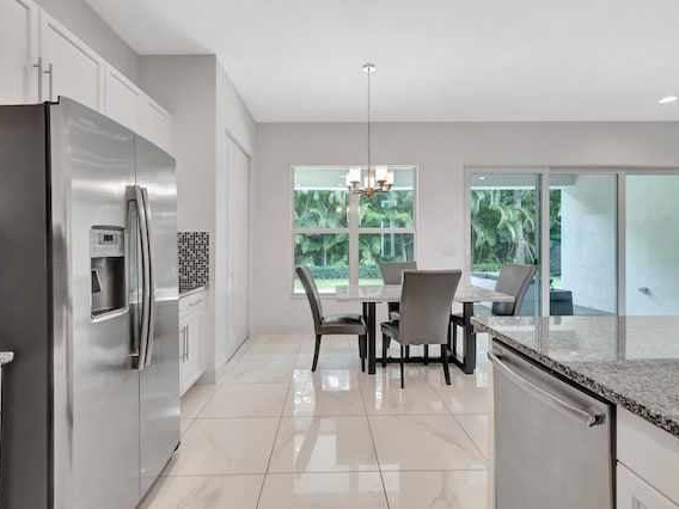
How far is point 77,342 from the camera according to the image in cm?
123

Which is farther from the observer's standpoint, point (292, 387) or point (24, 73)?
point (292, 387)

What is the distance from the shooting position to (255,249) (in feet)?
16.5

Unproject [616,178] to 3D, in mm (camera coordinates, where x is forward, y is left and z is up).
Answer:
(5228, -3790, 1042)

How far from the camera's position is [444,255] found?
5.13 metres

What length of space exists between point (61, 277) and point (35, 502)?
0.72m

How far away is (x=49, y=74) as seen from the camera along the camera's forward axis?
1837 millimetres

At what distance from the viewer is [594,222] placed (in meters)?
5.21

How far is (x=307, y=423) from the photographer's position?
2.50 meters

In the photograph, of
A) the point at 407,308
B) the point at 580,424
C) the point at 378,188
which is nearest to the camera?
the point at 580,424

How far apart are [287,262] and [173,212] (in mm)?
3080

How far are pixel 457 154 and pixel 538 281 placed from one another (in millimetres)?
2077

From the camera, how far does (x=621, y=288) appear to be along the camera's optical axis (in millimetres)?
5163

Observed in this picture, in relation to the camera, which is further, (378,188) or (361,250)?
(361,250)

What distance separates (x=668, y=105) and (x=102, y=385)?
244 inches

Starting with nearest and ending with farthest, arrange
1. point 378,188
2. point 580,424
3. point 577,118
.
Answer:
point 580,424, point 378,188, point 577,118

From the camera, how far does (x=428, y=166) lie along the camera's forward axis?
5.11m

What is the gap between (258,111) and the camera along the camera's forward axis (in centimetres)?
460

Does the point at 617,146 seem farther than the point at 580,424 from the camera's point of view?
Yes

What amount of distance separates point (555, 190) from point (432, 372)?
11.0ft

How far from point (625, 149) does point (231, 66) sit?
203 inches

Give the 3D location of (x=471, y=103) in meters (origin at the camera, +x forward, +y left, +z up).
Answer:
(4.45, -1.55, 1.78)

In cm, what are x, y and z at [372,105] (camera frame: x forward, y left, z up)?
(446, -39, 177)
